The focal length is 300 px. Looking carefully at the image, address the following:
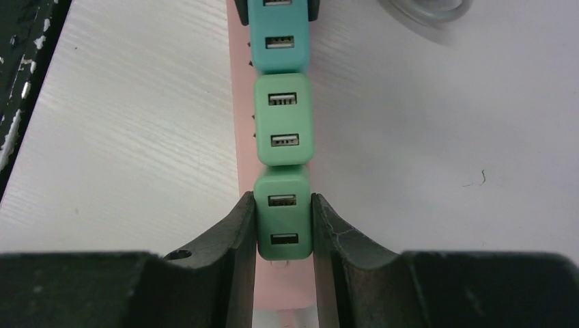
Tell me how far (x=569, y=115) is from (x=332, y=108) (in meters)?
0.16

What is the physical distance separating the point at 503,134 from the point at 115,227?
282 millimetres

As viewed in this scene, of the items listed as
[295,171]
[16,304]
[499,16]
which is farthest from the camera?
[499,16]

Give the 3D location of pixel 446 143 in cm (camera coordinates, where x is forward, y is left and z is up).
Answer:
(20.4, -11.0, 1.5)

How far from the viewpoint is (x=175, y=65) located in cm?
20.0

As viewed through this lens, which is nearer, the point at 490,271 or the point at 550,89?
the point at 490,271

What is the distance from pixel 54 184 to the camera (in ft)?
0.68

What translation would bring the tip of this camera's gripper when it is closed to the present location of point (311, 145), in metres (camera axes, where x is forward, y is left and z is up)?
(-0.022, -0.012, 0.025)

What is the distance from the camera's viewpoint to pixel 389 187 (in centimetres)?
20.7

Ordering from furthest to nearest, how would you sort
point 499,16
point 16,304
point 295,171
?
point 499,16, point 295,171, point 16,304

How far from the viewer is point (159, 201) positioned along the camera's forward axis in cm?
20.8

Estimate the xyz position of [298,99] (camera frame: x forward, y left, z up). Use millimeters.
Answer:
(126, -4, 28)

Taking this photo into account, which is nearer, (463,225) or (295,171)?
(295,171)

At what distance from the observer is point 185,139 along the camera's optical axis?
204 millimetres

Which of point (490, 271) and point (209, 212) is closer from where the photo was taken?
point (490, 271)

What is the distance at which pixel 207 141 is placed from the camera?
20.4 centimetres

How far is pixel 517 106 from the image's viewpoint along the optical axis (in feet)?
0.66

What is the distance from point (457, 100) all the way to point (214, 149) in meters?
0.17

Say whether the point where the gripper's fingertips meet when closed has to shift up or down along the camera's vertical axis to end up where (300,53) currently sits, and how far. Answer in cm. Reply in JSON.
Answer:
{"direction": "up", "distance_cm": 6.4}

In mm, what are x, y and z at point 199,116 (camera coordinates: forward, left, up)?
(203, 61, 33)

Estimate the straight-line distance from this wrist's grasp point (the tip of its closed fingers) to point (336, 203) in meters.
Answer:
0.07

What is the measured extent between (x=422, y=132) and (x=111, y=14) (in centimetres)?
22.6

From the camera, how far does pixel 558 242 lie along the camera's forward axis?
0.21 metres

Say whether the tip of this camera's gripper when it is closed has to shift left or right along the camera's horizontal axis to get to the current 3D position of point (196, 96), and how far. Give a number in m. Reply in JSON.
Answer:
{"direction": "left", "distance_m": 0.061}

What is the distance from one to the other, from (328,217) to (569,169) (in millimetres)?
210

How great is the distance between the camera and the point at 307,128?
0.13 metres

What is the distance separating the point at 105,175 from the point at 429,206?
0.755 ft
